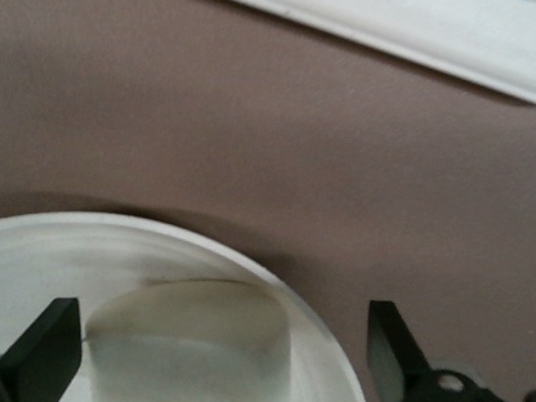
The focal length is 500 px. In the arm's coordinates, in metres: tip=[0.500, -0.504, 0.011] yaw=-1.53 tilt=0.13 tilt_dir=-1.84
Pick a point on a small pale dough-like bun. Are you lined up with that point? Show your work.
Small pale dough-like bun: pixel (183, 363)
Spot straight below the gripper: (223, 330)
Gap right in the picture: about -0.013 m
Gap up in the picture: about 0.001 m
Picture right, in the arm's axes = (cos(yaw), sin(yaw)) = (cos(-1.53), sin(-1.53)) = (0.041, -0.999)
Picture up, in the arm's axes = (-sin(yaw), cos(yaw)) = (0.999, 0.041)
Move = gap right * picture right + gap up * picture up = -0.013 * (0.041, -0.999) + 0.001 * (0.999, 0.041) = (0.000, 0.013) m
New position = tip + move = (0.500, -0.504) + (0.000, 0.013) = (0.500, -0.491) m
Length of the move = sqrt(0.000^2 + 0.013^2) = 0.013 m
Lined up (within 0.02 m)? 0.013 < 0.02, so yes
